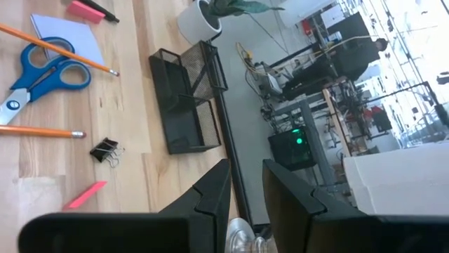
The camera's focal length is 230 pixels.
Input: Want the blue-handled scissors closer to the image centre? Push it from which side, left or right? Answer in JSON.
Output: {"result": "left"}
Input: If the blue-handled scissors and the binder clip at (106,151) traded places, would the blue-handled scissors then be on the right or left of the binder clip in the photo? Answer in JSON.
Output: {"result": "right"}
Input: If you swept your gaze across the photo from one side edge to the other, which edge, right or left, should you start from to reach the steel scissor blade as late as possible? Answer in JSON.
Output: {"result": "right"}
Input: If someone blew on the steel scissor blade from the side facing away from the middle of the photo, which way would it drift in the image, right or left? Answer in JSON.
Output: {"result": "right"}
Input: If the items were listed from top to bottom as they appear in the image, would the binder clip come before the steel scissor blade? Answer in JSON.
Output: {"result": "no"}
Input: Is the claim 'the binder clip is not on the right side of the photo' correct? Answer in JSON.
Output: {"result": "yes"}
